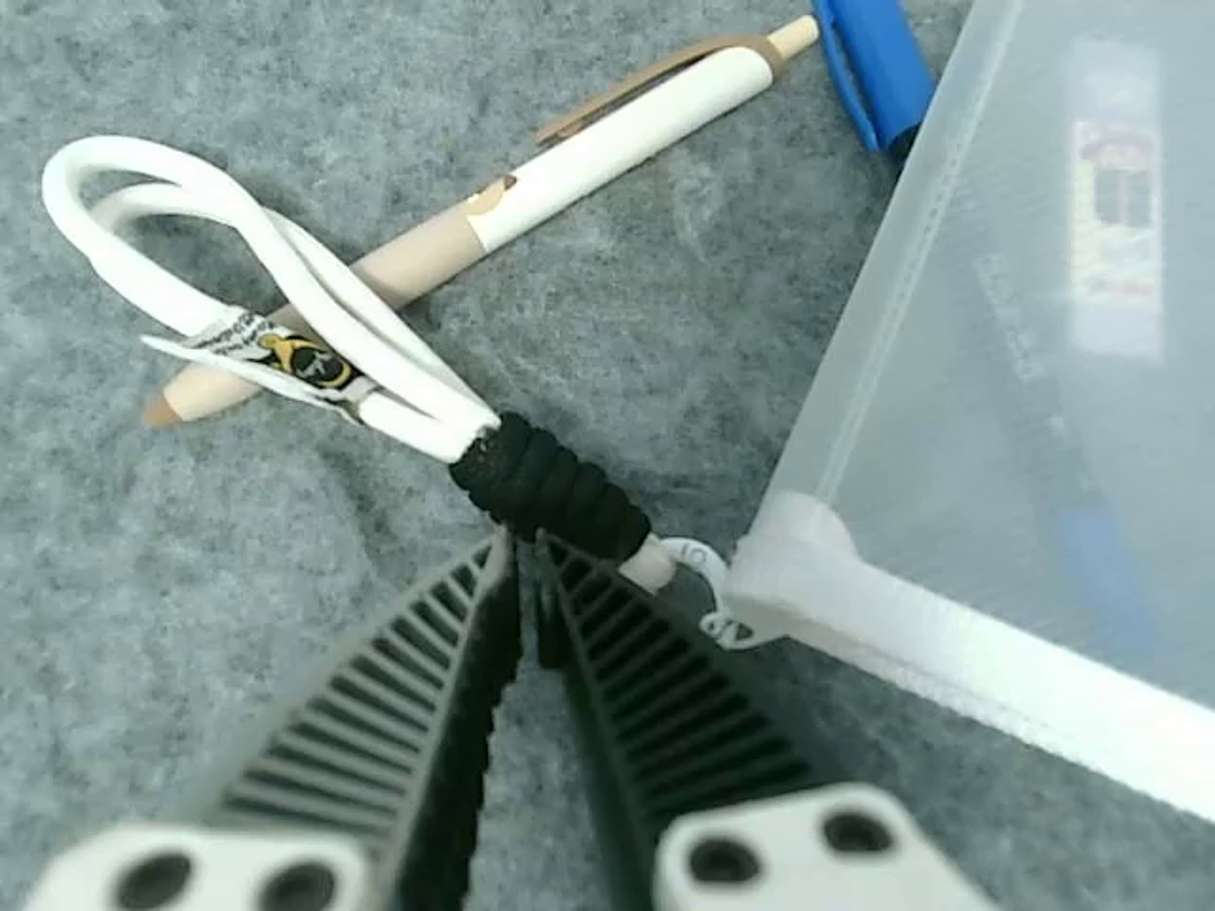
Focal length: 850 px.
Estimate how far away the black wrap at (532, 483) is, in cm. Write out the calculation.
Actual size ≈ 3.5 cm
Endpoints: (474, 444), (635, 554)
Size in the image = sqrt((635 - 474)^2 + (554 - 444)^2) = 195 px
Distance from the camera = focal length * actual size / size in the image = 850 * 3.5 / 195 = 15.3 cm
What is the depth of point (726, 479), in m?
0.176
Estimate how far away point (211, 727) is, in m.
0.168
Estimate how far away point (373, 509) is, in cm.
17.6
